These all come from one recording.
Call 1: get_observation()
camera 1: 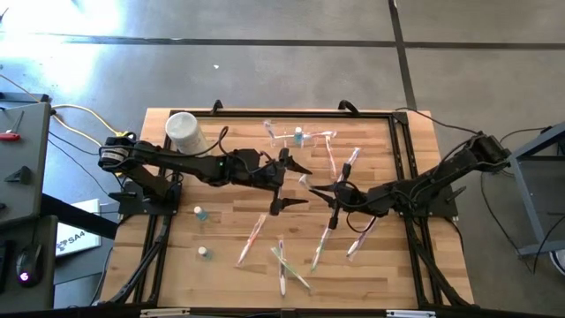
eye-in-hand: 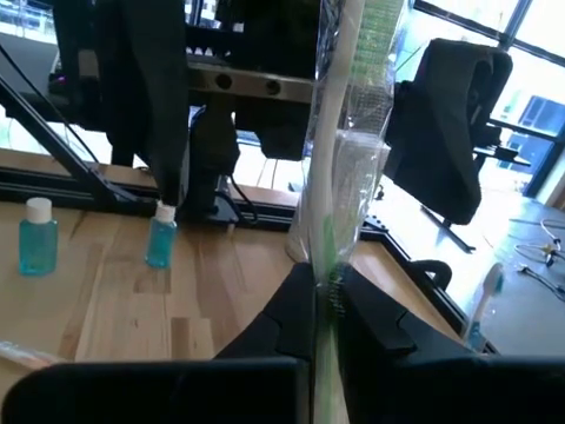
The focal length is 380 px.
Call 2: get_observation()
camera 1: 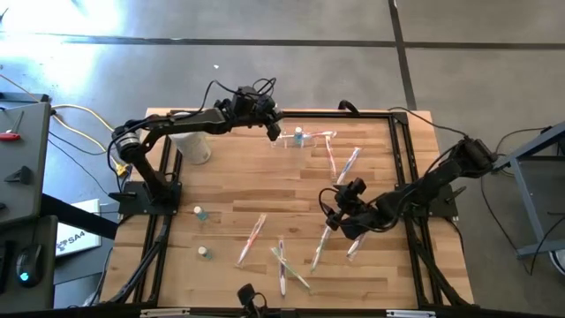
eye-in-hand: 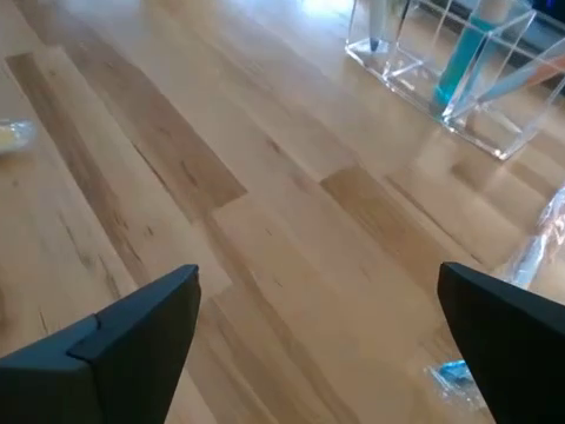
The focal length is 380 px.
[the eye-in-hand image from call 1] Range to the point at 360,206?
99mm.
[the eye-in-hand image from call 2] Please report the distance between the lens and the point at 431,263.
231mm.
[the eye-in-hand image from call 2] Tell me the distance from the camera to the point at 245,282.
214mm.
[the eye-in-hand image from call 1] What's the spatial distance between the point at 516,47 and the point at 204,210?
4623mm.
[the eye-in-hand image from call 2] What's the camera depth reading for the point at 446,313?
101mm.
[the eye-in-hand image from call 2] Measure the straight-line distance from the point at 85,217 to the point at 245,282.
106mm.
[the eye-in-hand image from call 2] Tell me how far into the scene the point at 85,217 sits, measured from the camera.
231mm.
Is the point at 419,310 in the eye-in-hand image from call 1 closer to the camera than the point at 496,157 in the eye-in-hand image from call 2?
No.
